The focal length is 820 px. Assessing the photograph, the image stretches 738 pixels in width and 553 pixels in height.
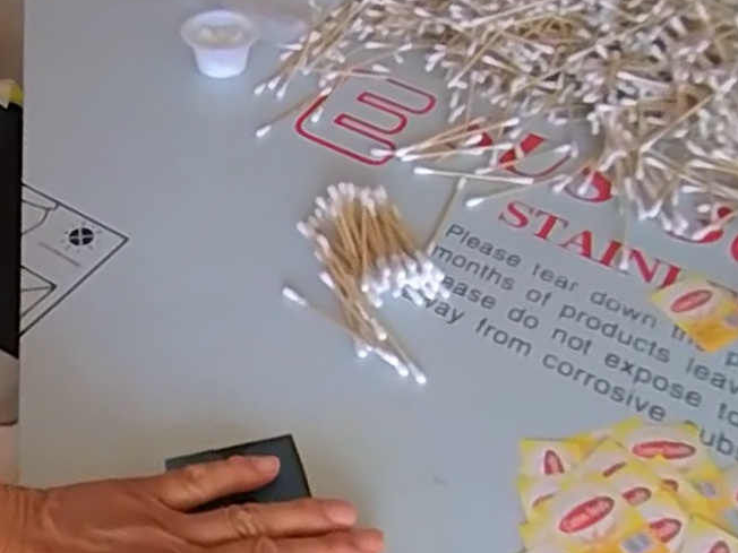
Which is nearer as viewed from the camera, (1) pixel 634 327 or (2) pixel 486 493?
(2) pixel 486 493

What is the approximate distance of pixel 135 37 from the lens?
0.586m

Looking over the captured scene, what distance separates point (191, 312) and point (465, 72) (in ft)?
0.877

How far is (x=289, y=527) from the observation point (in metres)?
0.335

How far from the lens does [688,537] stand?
1.222 feet

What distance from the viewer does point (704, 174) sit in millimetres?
517

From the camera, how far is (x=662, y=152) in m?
0.533

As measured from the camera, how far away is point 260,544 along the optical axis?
0.324 m

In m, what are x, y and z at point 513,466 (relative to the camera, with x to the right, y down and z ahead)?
(0.064, 0.085, 0.388)

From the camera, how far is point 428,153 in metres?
0.520

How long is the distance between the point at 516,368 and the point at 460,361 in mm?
28

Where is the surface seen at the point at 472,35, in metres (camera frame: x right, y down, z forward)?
(0.071, -0.170, 0.573)

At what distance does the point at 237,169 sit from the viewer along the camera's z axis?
51.2 centimetres

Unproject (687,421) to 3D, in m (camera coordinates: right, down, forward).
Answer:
(0.149, 0.068, 0.415)

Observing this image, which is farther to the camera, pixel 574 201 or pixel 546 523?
pixel 574 201

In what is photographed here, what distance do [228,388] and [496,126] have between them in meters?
0.256

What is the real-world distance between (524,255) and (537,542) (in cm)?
16.8

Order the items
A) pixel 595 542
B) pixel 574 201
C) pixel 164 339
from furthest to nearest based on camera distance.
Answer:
pixel 574 201 > pixel 164 339 > pixel 595 542

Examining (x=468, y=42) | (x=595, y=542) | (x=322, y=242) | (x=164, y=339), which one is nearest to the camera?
(x=595, y=542)

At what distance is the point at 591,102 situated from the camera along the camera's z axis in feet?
1.784

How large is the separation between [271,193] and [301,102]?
9.0cm

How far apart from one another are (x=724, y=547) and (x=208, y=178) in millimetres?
335

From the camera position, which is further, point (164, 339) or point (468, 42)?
point (468, 42)
